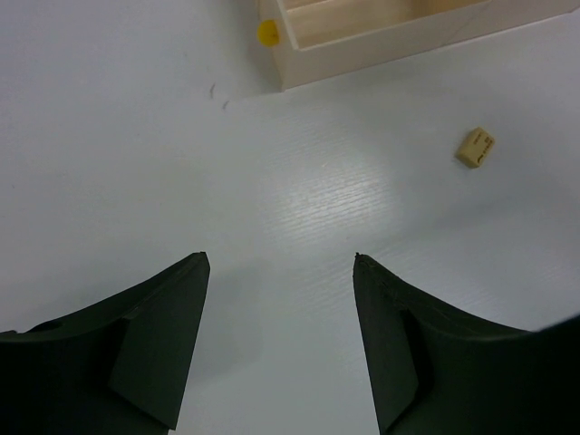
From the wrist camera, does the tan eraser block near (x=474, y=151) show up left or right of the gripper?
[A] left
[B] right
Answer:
B
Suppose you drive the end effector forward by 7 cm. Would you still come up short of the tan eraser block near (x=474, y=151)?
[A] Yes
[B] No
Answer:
A
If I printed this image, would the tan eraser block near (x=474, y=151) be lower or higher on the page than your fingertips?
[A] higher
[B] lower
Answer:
A
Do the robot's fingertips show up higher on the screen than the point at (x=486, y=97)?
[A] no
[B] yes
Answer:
A
